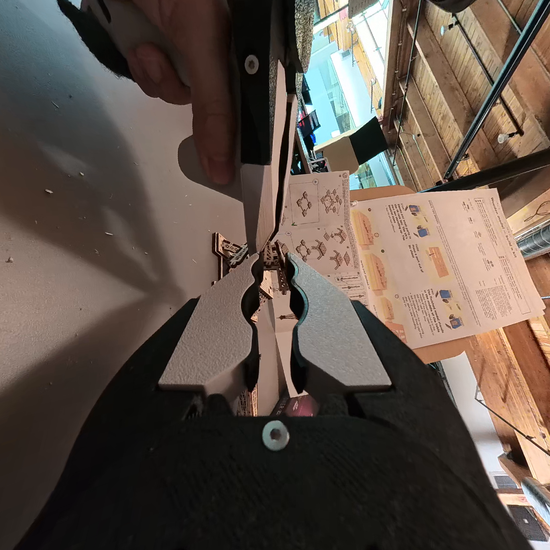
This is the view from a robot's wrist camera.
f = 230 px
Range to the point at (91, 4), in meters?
0.117 meters
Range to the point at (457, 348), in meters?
0.401 meters
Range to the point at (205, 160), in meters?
0.117 meters
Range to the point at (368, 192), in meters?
0.460 meters
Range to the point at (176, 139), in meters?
0.234 meters
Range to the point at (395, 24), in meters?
4.501 meters
